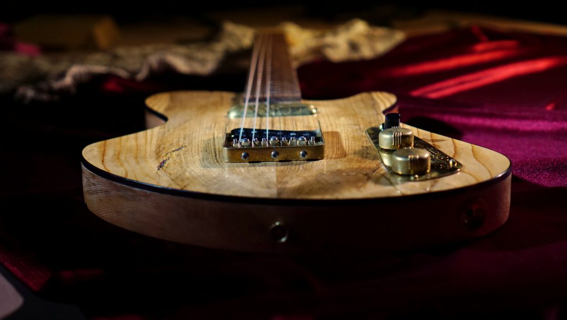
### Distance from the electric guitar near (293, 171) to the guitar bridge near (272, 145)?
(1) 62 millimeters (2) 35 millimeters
(2) 35 millimeters

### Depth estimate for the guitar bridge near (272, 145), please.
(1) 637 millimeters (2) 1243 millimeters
(1) 637 millimeters

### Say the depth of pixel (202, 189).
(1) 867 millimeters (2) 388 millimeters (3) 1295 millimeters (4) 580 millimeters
(4) 580 millimeters

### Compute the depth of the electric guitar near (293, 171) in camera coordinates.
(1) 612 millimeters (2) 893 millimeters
(1) 612 millimeters

